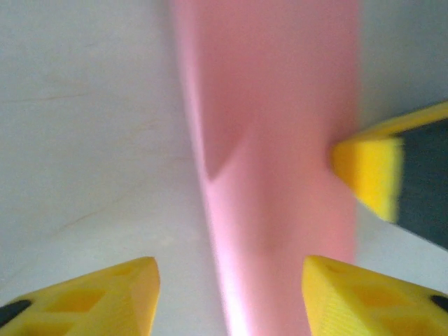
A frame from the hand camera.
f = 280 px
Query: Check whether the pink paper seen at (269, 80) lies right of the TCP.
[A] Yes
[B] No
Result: [A]
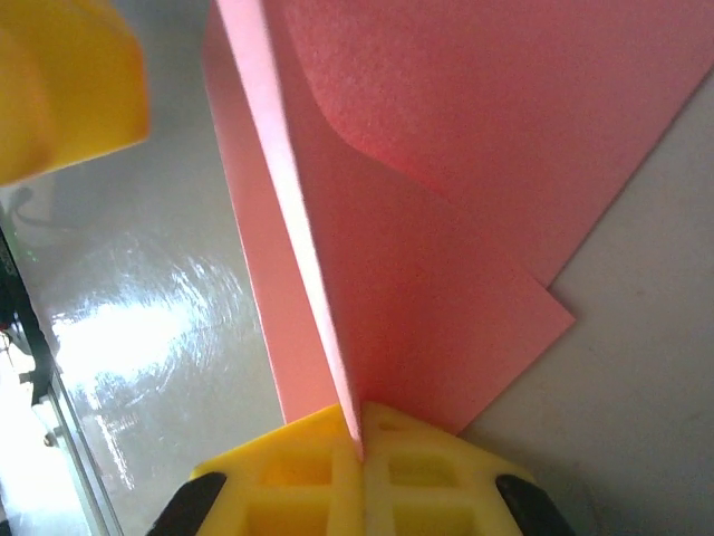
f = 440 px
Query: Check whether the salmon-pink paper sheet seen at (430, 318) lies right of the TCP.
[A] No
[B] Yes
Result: [B]
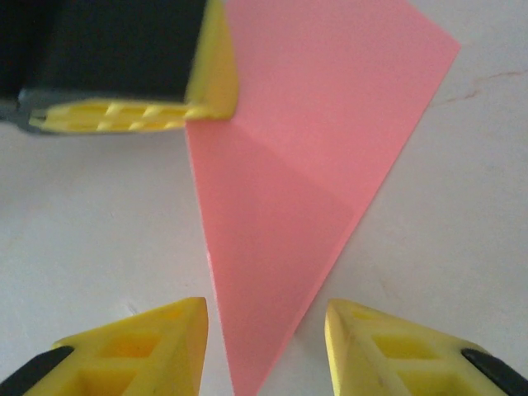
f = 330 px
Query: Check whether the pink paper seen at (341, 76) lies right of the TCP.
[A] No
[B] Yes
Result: [B]
